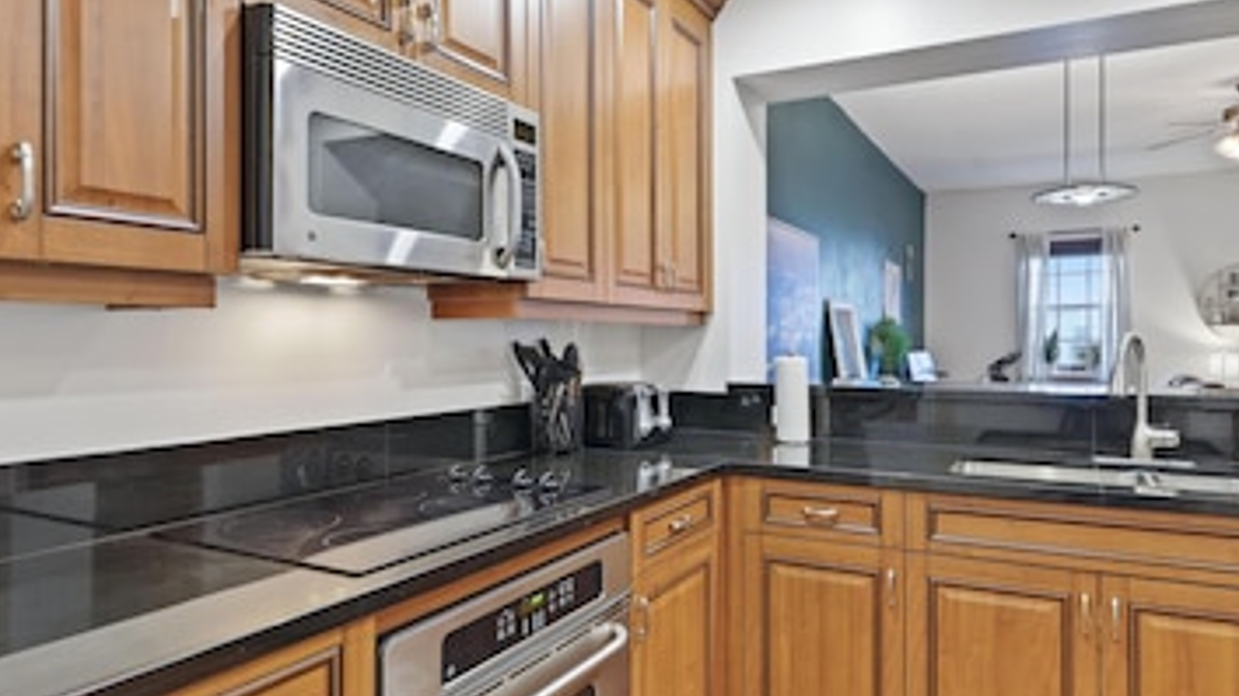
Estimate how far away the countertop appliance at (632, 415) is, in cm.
280.5
